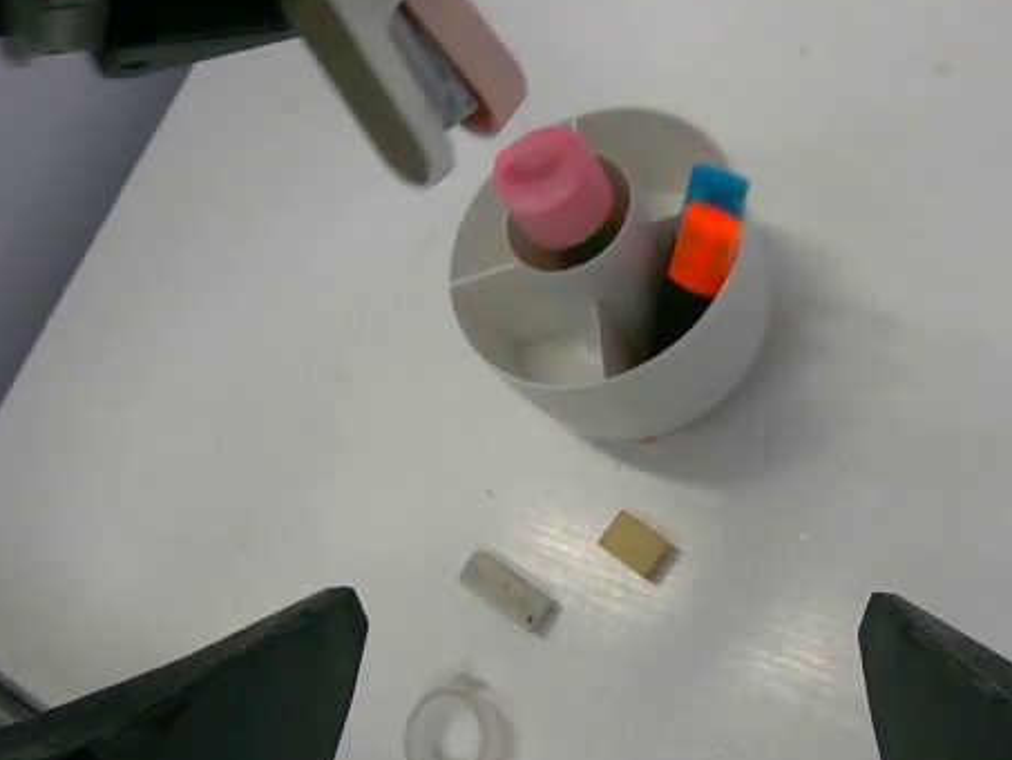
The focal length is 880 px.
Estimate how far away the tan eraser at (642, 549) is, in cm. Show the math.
Physical size ≈ 3.5 cm
Edge pixels: (611, 526), (665, 566)
Size in the image = √((665 - 611)² + (566 - 526)²) = 67 px
Distance = focal length · physical size / size in the image = 880 · 3.5 / 67 = 46.0 cm
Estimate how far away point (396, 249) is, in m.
0.571
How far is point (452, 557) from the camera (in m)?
0.492
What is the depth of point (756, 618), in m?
0.427
